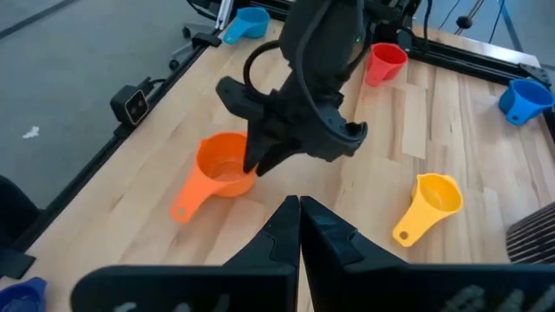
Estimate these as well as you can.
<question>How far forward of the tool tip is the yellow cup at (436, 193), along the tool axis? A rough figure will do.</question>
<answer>28 cm</answer>
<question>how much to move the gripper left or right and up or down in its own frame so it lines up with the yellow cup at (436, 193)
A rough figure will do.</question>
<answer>Right by 23 cm and down by 14 cm</answer>
